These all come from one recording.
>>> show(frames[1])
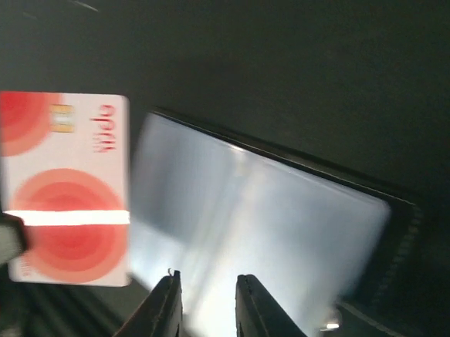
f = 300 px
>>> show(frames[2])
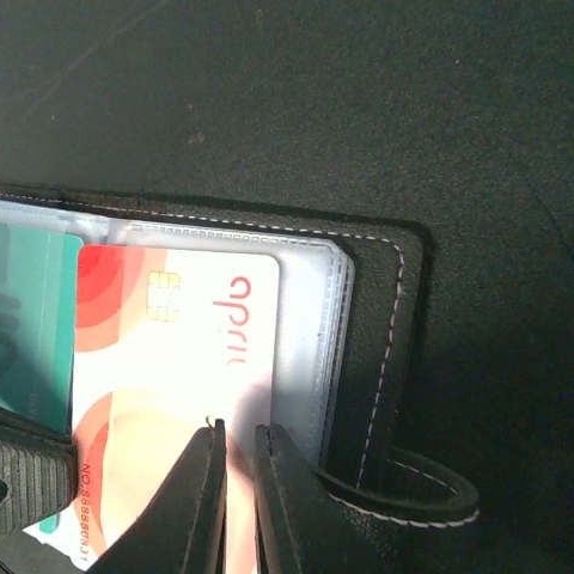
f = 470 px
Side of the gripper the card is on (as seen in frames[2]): left
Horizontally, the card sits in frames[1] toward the left.
